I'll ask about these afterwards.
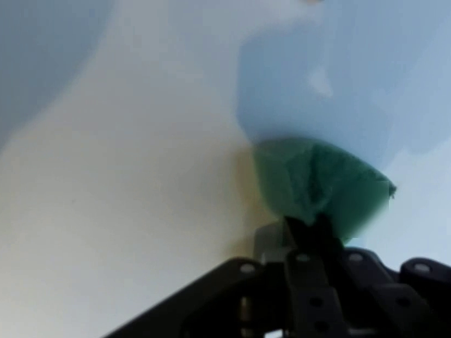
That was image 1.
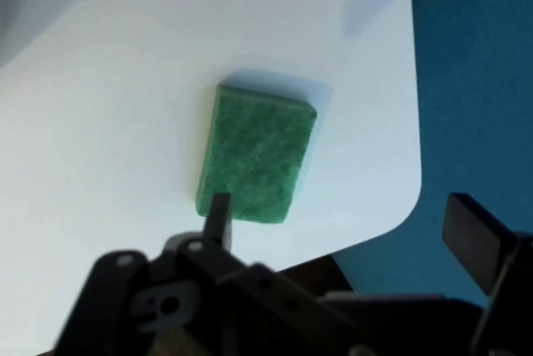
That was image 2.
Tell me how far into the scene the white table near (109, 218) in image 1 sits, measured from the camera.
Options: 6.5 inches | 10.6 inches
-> 6.5 inches
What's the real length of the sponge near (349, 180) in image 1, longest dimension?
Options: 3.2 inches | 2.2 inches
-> 2.2 inches
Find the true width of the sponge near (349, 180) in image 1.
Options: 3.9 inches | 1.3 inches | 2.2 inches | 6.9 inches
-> 1.3 inches
